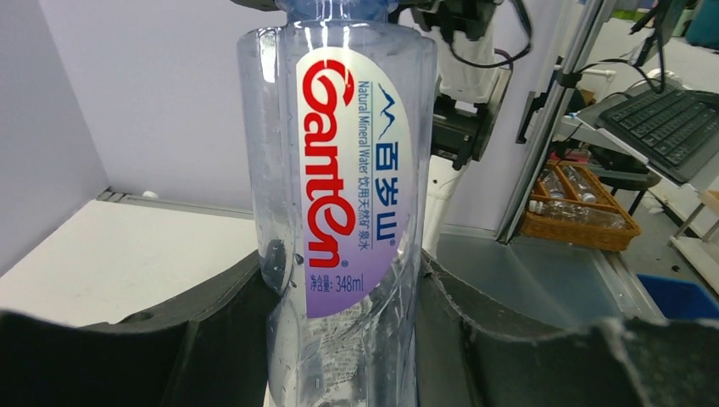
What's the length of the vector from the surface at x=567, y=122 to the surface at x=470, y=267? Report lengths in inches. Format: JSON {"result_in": 14}
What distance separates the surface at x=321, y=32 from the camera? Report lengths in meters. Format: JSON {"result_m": 0.07}
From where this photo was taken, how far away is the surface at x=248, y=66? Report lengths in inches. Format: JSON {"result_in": 3}
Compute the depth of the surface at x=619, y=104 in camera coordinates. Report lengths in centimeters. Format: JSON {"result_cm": 59}
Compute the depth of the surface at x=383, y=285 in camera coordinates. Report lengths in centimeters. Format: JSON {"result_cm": 9}
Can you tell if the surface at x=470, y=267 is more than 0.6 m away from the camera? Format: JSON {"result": true}
